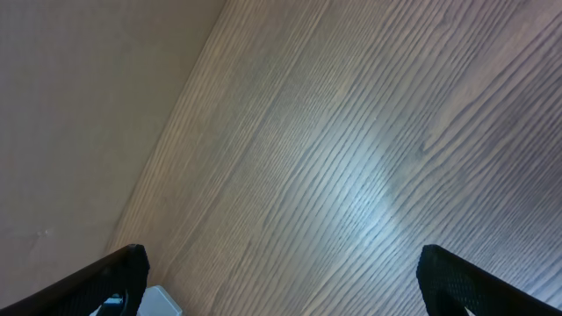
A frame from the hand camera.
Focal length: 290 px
**Question:** More than 67 centimetres between the camera and the surface at (x=540, y=268)? Answer yes or no.
**Answer:** no

**Question:** Please report the distance between the lens and the surface at (x=442, y=89). [centimetres] Just the number.
**Answer:** 33.0

**Question:** distance camera the surface at (x=56, y=275)
[centimetres] Just the number.
**Answer:** 51.9

**Question:** how far between the surface at (x=56, y=275) and the surface at (x=442, y=89)
[centimetres] Just the number.
**Answer:** 69.4

**Question:** Estimate the camera's range to the surface at (x=461, y=276). [centimetres] Just the number.
**Answer:** 7.3

**Question:** Can you see whether the surface at (x=412, y=74) or the surface at (x=190, y=262) is farther from the camera?
**Answer:** surface at (x=190, y=262)

**Question:** depth of the surface at (x=194, y=103)
[centimetres] Just the number.
**Answer:** 48.9

